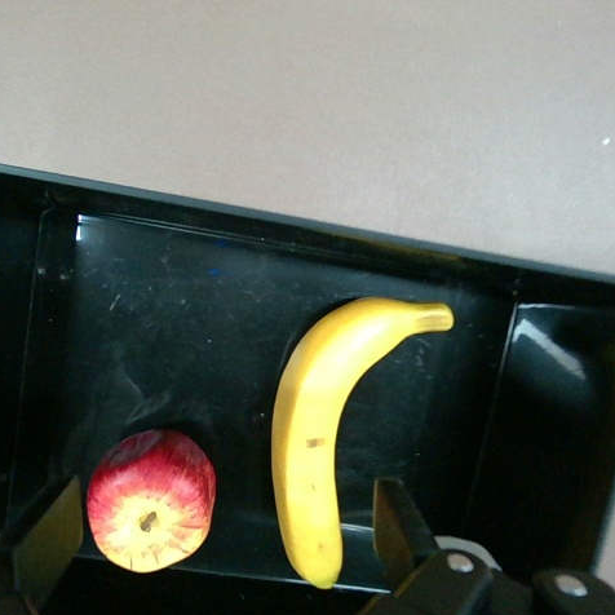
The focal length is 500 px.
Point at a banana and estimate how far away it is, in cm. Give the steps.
Pixel: (322, 433)
Edges: (281, 538), (390, 298)
Size in pixels = √((390 - 281)² + (538 - 298)²) = 264 px
Physical size ≈ 15.8 cm
Distance from the camera = focal length · physical size / size in pixels = 500 · 15.8 / 264 = 29.9 cm
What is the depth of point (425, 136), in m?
0.302
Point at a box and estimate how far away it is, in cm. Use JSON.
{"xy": [166, 312], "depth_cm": 30.7}
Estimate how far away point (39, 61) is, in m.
0.285
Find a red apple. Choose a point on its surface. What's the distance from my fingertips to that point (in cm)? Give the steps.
Where the fingertips would meet: pixel (227, 505), depth ≈ 16.4 cm
Red apple: pixel (153, 501), depth ≈ 25.4 cm
Ahead = object depth - fingertip depth = 25.4 - 16.4 = 9.0 cm
Right of the fingertips ≈ -4.3 cm
Down from the fingertips ≈ 3.2 cm
Straight-line distance = √(ahead² + right² + down²) = √(9.0² + (-4.3)² + 3.2²) = 10.5 cm
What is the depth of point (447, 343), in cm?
31.9
